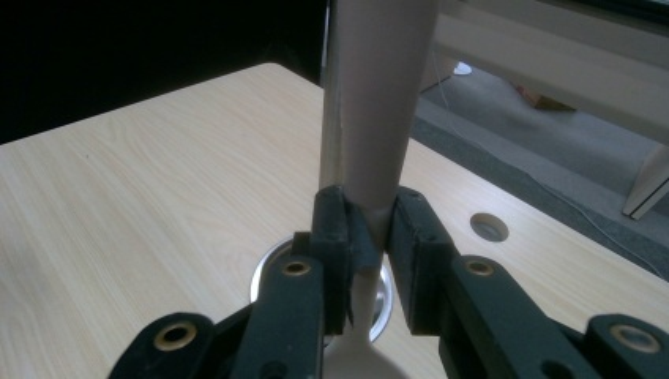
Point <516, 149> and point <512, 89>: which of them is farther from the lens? Point <512, 89>
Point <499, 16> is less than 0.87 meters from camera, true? No
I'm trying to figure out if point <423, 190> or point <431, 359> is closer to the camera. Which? Point <431, 359>
